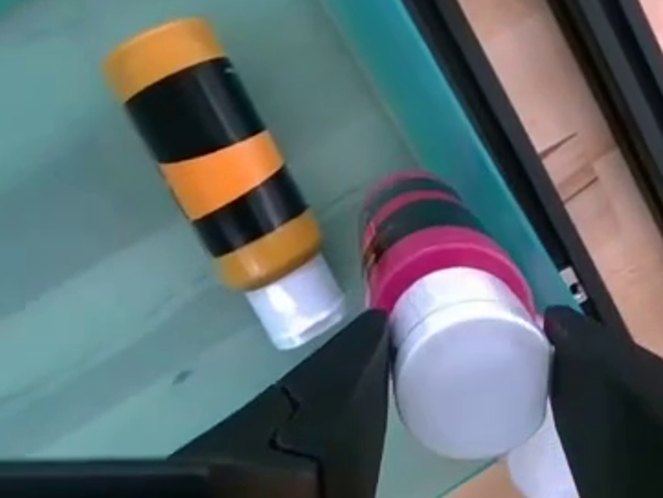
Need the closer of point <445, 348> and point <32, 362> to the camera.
Point <445, 348>.
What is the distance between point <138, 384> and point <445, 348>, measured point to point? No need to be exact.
Around 153 mm.
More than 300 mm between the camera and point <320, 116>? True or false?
False.
